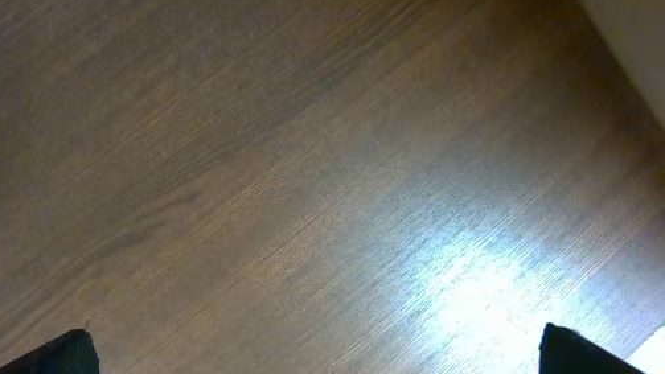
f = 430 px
Find the distance between the spot at pixel (165, 311) and the camera. No need to be exact. Say it as you would aloud.
Three hundred thirty-one millimetres
Find the distance between the spot at pixel (95, 364) and the camera. No need to be exact. Say it as you would aloud.
Ninety-one millimetres
Find the distance between the spot at pixel (94, 46) and the camera. No need to be exact. Say it as you would aloud.
Three hundred nineteen millimetres
Find the distance between the spot at pixel (302, 24) and the camera. No need to be exact. Say it as you would aloud.
Three hundred fifty-five millimetres
Find the distance between the spot at pixel (384, 272) and the camera. No need to be exact. Say it as you would aloud.
Three hundred seventy-one millimetres
